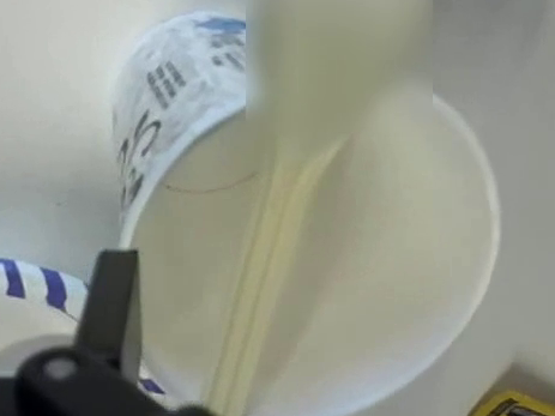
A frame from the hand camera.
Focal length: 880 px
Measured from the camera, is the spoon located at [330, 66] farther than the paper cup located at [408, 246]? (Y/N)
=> N.
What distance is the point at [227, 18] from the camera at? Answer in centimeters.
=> I'd say 27.4 centimeters.
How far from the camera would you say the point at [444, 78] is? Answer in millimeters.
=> The depth is 323 millimeters.
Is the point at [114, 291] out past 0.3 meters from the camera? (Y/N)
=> N.
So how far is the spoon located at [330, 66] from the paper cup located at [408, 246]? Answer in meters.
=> 0.057 meters
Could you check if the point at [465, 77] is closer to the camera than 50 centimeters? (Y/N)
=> Y.
